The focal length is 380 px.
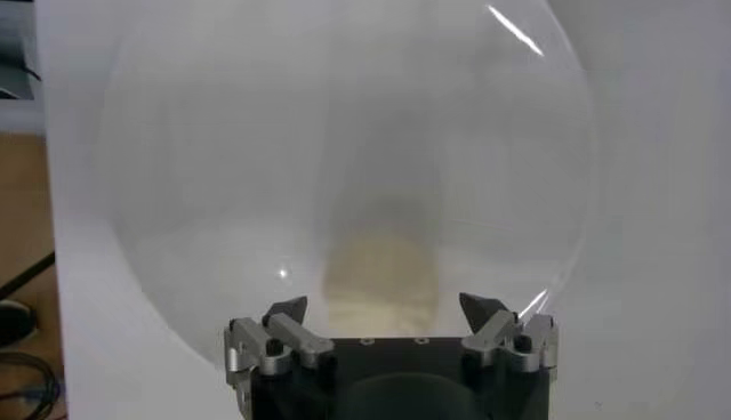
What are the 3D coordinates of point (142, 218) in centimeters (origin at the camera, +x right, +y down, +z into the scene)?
(-13.9, 0.1, 22.9)

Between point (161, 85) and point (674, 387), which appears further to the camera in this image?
point (674, 387)

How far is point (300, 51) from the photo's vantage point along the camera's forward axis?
0.240 metres

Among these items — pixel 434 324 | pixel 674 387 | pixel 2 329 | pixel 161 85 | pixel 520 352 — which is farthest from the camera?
pixel 2 329

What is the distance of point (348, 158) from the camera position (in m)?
0.255

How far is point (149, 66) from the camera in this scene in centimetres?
21.9

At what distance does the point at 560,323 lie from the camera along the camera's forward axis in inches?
11.57

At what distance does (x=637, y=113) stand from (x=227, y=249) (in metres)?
0.315

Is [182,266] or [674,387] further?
[674,387]

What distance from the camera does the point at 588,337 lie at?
30.0cm

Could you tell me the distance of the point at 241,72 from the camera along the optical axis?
0.774 ft

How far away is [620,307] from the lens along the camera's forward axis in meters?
0.301

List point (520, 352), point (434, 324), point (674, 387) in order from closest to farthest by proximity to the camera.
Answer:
point (520, 352), point (434, 324), point (674, 387)

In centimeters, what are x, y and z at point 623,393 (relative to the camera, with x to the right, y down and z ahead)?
(21.3, 14.7, 31.1)

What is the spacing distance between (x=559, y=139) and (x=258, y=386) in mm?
244

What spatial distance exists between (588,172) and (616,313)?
0.399ft

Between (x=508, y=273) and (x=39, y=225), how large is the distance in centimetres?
111.5

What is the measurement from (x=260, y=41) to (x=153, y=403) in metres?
0.254

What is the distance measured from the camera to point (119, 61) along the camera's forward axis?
23.5 cm

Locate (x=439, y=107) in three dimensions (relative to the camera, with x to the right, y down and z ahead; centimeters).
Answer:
(4.8, -7.5, 25.7)

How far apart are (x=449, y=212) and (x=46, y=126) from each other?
0.876ft

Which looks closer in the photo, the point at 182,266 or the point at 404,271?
the point at 182,266

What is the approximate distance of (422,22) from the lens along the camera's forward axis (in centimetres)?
24.5
